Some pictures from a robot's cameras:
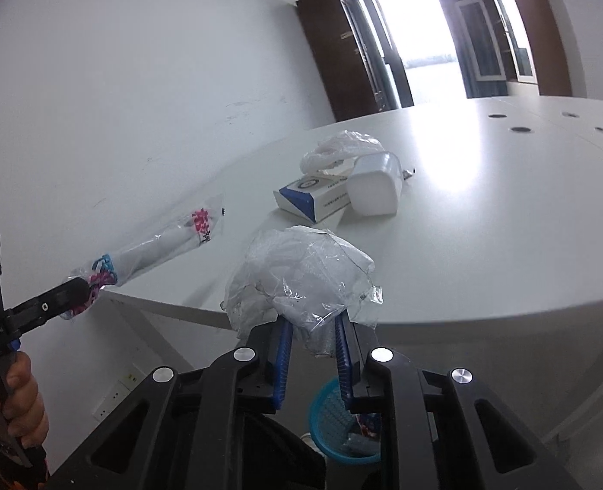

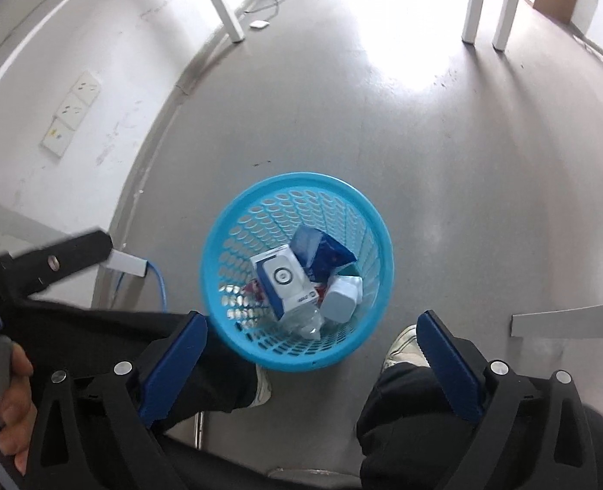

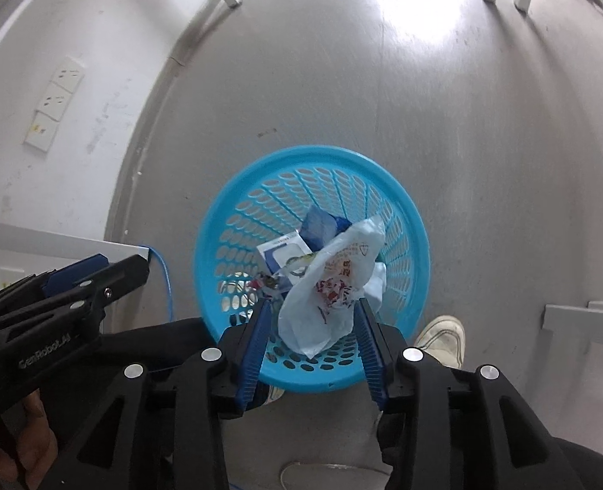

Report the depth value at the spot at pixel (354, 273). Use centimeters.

32.4 cm

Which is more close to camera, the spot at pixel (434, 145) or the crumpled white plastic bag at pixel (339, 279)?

The crumpled white plastic bag at pixel (339, 279)

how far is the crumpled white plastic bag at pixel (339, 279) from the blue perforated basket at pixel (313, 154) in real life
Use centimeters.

15.0 cm

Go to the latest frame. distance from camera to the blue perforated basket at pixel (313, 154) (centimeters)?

27.9 cm

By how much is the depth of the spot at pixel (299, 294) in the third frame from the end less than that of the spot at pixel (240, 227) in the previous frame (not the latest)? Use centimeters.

29.6 cm

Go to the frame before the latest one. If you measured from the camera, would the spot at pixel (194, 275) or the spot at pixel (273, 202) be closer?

The spot at pixel (273, 202)

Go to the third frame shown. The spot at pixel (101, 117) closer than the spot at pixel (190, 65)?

Yes

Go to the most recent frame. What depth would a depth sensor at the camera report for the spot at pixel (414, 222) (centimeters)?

23.4 cm

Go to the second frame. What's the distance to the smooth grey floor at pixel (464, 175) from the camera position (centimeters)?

55.0 cm

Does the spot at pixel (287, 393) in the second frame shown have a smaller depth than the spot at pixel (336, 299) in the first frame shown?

No

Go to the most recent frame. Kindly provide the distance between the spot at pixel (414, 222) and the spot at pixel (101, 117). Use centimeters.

80.4 cm

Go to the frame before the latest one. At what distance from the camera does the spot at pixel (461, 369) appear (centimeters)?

7.1 cm

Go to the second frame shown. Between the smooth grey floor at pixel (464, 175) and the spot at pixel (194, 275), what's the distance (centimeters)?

72.1 cm

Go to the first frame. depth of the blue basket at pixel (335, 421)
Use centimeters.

64.2 cm

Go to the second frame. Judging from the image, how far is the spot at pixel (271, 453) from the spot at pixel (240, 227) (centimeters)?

51.1 cm

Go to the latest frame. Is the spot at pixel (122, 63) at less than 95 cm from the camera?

Yes

